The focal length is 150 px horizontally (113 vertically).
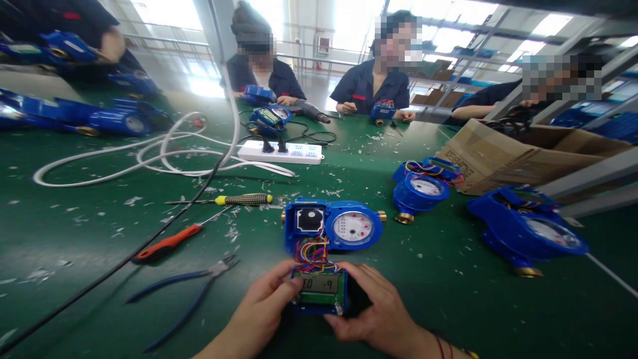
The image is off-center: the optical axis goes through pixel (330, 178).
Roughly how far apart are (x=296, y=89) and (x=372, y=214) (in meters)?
1.207

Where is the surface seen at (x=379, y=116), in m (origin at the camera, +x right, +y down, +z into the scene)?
(0.238, -0.399, 0.746)

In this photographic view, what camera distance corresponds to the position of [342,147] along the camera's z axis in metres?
0.576

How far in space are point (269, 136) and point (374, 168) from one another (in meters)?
0.410

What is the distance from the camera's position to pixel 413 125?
2.988 feet

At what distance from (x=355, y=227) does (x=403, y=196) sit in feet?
0.527

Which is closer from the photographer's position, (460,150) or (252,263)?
(252,263)

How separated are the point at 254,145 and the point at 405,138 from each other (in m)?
0.637

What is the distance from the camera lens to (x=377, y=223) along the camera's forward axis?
226 mm

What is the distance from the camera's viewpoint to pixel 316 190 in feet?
1.268

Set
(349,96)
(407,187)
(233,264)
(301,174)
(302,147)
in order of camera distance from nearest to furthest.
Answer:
(233,264) < (407,187) < (301,174) < (302,147) < (349,96)

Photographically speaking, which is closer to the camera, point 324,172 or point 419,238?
point 419,238

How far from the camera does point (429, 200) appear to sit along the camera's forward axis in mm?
290

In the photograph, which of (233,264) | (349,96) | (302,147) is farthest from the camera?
(349,96)

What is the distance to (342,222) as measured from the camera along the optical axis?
0.775 feet

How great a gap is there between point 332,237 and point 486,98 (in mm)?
1273

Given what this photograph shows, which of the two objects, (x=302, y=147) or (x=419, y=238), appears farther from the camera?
(x=302, y=147)

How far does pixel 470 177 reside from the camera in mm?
418

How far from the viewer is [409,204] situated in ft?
1.101

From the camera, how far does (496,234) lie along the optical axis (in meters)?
0.285

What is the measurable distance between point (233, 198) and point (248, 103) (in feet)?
2.585

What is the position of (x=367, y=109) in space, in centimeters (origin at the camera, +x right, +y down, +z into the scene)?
(24.8, -60.1, 101.8)

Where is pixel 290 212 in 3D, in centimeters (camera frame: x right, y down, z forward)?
(-5.9, 6.8, 23.0)
